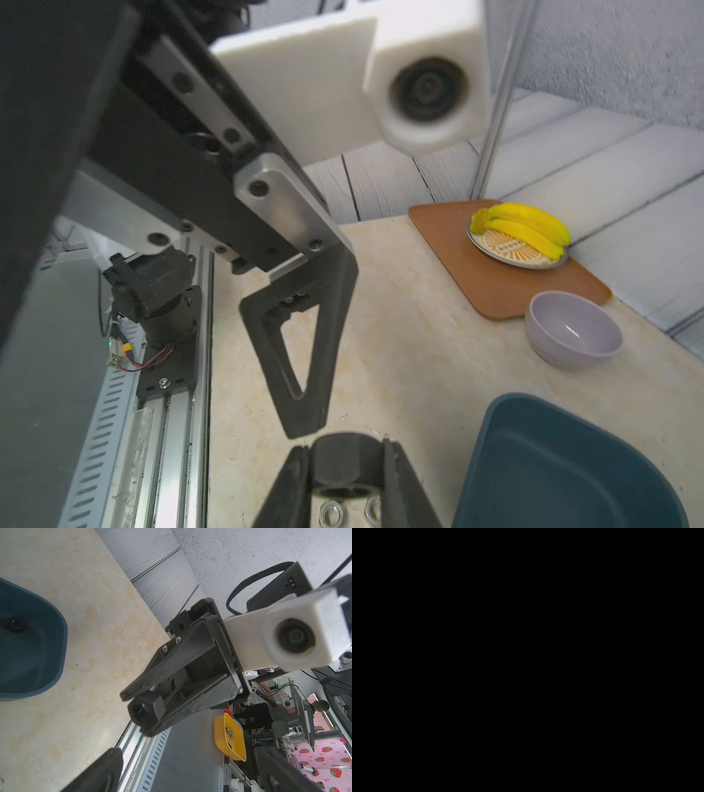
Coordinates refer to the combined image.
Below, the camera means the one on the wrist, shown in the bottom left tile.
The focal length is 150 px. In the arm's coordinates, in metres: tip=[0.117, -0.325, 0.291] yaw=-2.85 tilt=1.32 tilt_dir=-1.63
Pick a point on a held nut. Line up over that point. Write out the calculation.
Held nut: at (145, 711)
Spot straight below the gripper: (41, 776)
Offset right in the image ≈ -0.030 m (measured parallel to the ground, though from here the point appears right of the landing spot)
Offset up in the image ≈ 0.017 m
Image right, in the arm's axes = (cos(yaw), sin(yaw)) = (cos(-2.85), sin(-2.85)) = (-0.958, -0.287)
Image up, in the arm's axes = (-sin(yaw), cos(yaw)) = (0.287, -0.958)
Move = offset right × image right + offset up × image up = -0.030 × (-0.958, -0.287) + 0.017 × (0.287, -0.958) = (0.034, -0.008) m
Target = tip + move = (0.117, -0.325) + (0.034, -0.008) = (0.151, -0.333) m
Length of the move = √(0.034² + (-0.008)²) = 0.035 m
Lined up to begin with (within 0.02 m)? 0.035 ≥ 0.02, so no
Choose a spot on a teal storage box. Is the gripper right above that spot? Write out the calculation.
Teal storage box: at (45, 624)
Spot straight below the gripper: (41, 776)
Offset right in the image ≈ -0.106 m (measured parallel to the ground, though from here the point appears right of the landing spot)
Offset up in the image ≈ 0.203 m
Image right, in the arm's axes = (cos(yaw), sin(yaw)) = (cos(-2.85), sin(-2.85)) = (-0.958, -0.287)
Image up, in the arm's axes = (-sin(yaw), cos(yaw)) = (0.287, -0.958)
Move = offset right × image right + offset up × image up = -0.106 × (-0.958, -0.287) + 0.203 × (0.287, -0.958) = (0.160, -0.164) m
Target = tip + move = (0.117, -0.325) + (0.160, -0.164) = (0.277, -0.489) m
Length of the move = √(0.160² + (-0.164)²) = 0.229 m
Lined up (within 0.02 m)? 0.229 ≥ 0.02, so no
